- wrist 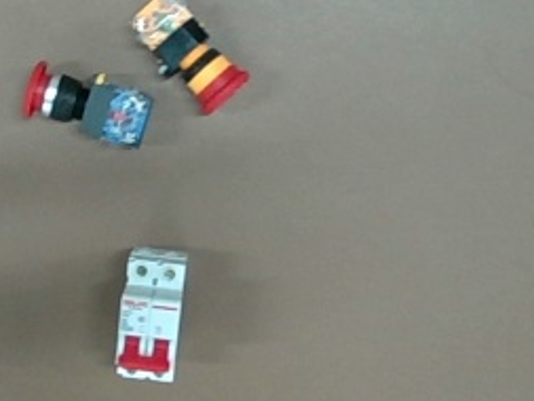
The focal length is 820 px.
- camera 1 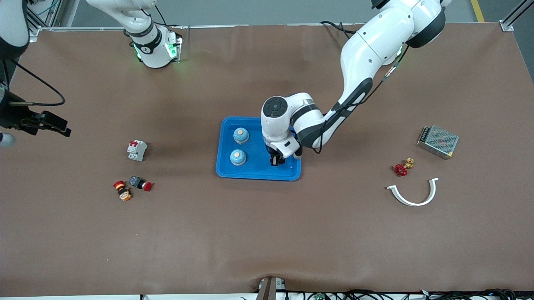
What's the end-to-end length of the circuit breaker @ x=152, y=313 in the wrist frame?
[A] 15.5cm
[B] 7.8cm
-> B
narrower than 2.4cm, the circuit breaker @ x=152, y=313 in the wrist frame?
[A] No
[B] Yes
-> A
